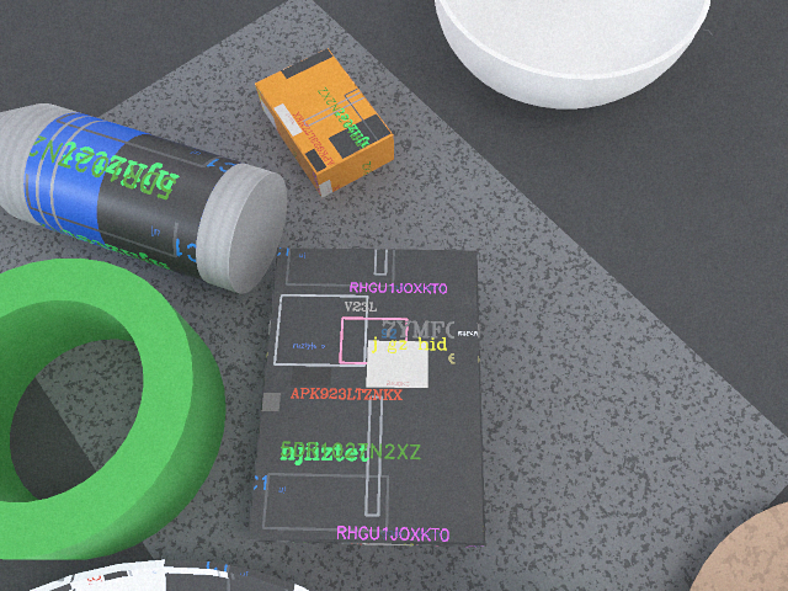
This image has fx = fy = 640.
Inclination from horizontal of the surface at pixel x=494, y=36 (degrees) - 0°
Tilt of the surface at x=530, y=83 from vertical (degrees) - 5°
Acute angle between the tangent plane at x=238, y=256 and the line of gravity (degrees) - 0°
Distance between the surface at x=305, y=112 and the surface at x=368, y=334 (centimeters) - 12.3 centimetres
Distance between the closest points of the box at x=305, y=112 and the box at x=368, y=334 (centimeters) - 4.3 centimetres
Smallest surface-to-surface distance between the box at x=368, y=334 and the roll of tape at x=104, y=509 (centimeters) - 2.2 centimetres
